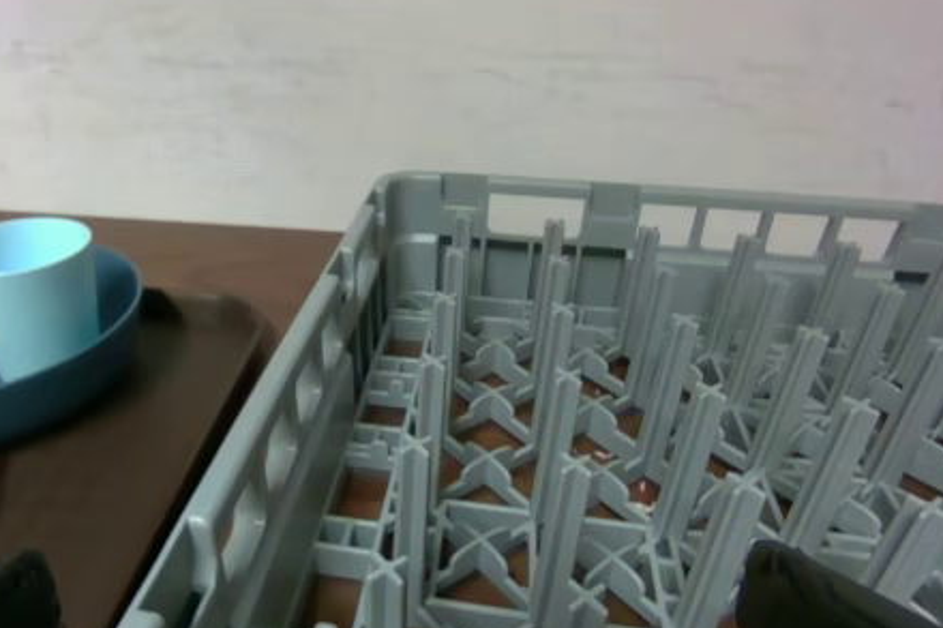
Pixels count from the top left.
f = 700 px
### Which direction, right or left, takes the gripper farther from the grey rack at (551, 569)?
Left.

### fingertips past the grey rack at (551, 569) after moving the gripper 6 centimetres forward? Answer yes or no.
No.

